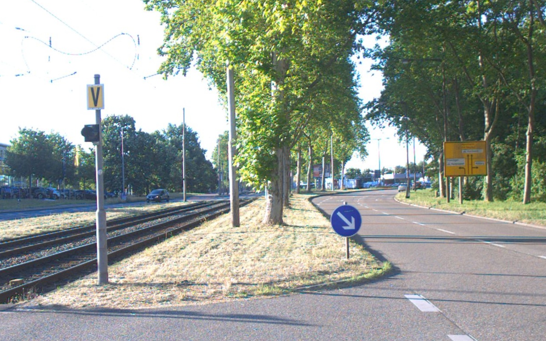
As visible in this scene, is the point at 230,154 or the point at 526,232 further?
the point at 230,154

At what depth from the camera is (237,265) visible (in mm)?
14151

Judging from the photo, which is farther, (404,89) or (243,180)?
(404,89)

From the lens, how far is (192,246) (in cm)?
1851

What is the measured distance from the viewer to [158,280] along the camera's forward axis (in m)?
11.9

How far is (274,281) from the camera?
11.4 m

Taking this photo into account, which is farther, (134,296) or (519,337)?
(134,296)

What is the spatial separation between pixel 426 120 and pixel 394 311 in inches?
2868

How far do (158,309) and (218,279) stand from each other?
221 cm

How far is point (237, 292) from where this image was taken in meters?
10.7

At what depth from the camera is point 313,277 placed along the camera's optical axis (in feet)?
39.5

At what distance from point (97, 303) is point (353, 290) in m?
3.73

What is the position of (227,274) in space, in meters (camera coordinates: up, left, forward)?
(-1.63, 0.75, 12.15)

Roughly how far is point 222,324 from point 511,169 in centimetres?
6134

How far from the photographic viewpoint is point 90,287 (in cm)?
1131

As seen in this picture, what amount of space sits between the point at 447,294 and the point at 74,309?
5212 mm

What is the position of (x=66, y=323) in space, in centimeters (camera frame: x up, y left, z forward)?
(-172, 242, 859)

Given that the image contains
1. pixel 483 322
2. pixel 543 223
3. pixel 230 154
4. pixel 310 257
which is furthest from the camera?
pixel 543 223

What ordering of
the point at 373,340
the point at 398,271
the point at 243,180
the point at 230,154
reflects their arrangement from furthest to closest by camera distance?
1. the point at 230,154
2. the point at 243,180
3. the point at 398,271
4. the point at 373,340

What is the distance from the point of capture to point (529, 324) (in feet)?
27.3

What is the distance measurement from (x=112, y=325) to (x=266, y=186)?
16939 mm

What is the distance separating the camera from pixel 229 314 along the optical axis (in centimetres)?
903

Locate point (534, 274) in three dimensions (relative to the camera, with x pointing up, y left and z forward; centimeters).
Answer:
(-172, -449, 1310)
